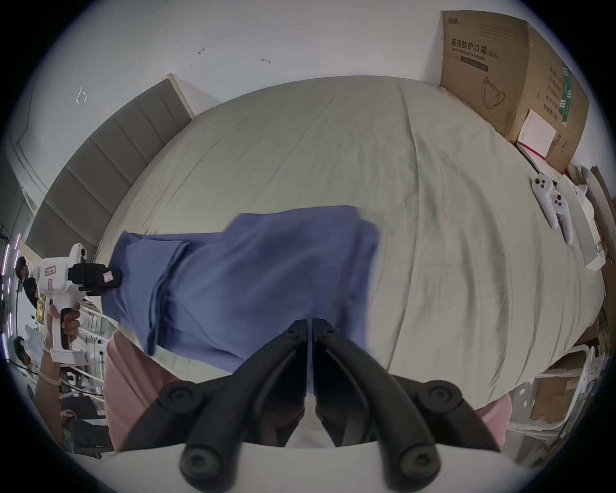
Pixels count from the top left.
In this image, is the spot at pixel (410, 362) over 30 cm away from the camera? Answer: no
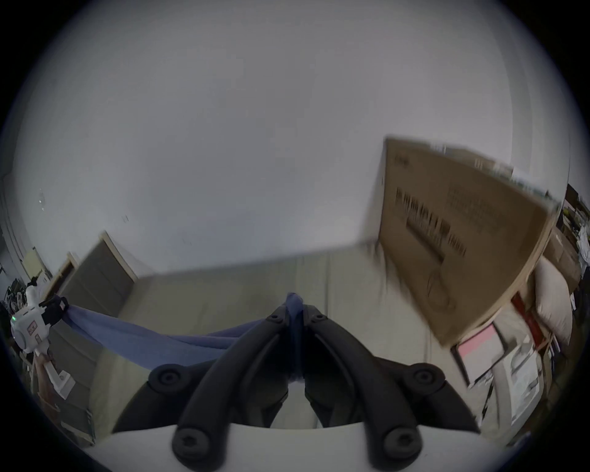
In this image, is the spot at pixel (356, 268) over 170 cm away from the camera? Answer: no
